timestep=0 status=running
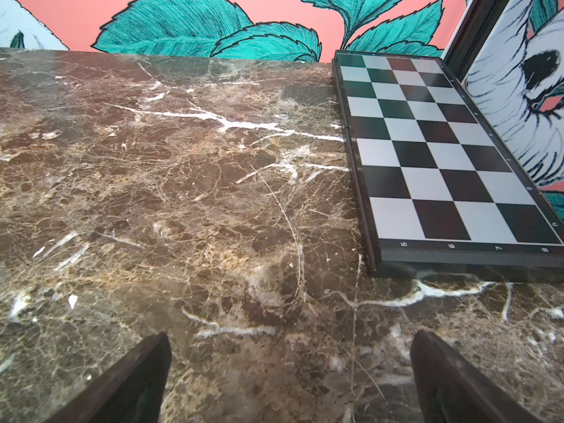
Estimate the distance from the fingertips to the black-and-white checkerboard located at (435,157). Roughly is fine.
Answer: Something like 7 inches.
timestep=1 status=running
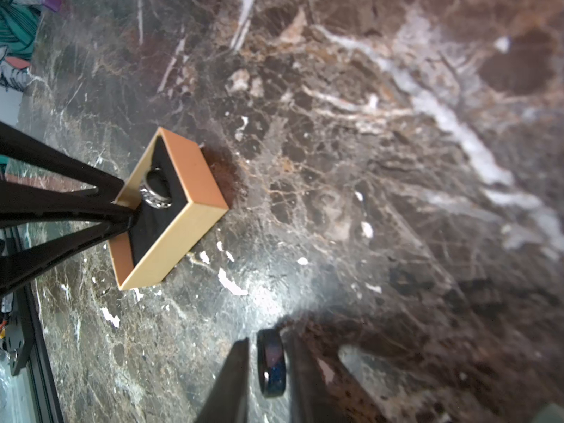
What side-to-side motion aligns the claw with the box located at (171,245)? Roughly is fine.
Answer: Approximately 2 inches to the left.
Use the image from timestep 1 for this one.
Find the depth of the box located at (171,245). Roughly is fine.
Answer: It's roughly 5 inches from the lens.
